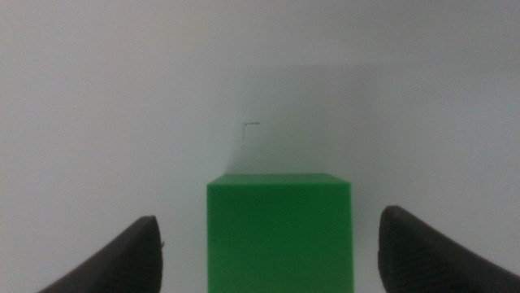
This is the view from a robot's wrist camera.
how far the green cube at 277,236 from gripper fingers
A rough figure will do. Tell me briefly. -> roughly 2 centimeters
